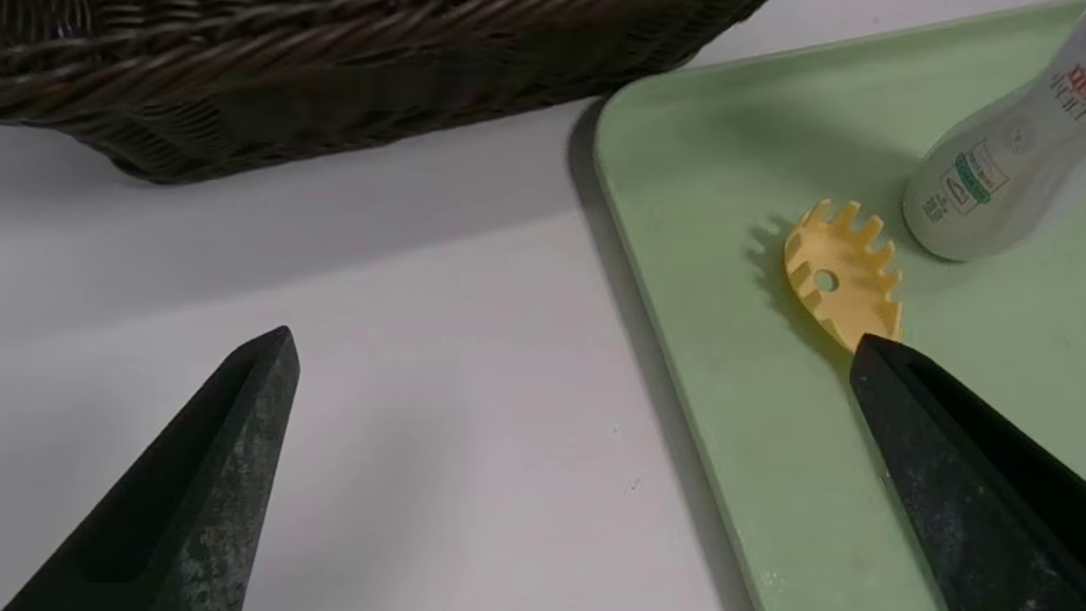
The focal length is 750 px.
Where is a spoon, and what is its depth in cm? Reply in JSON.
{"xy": [842, 278], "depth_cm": 28.0}
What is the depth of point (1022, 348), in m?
0.28
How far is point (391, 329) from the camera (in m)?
0.27
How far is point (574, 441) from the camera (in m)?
0.26
